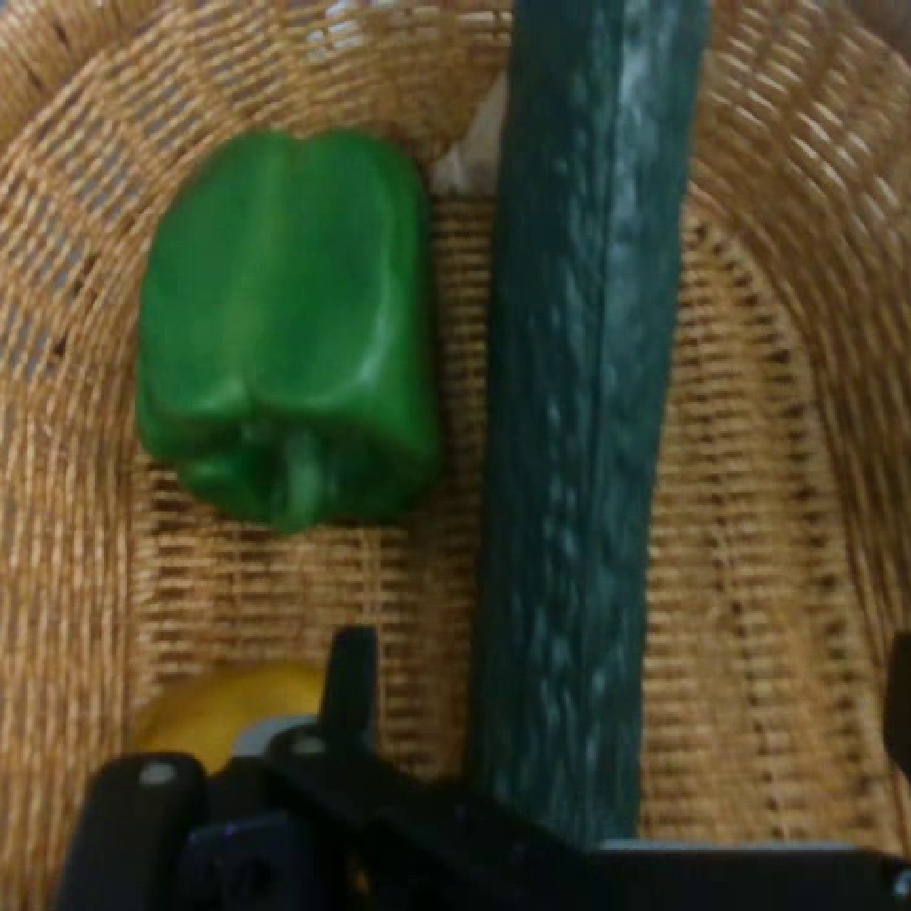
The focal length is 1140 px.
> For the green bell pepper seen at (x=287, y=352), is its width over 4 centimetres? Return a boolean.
true
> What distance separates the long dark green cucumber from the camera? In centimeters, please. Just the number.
21.4
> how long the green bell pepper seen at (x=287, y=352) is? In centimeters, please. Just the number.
9.0
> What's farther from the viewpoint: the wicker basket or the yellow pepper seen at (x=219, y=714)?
wicker basket
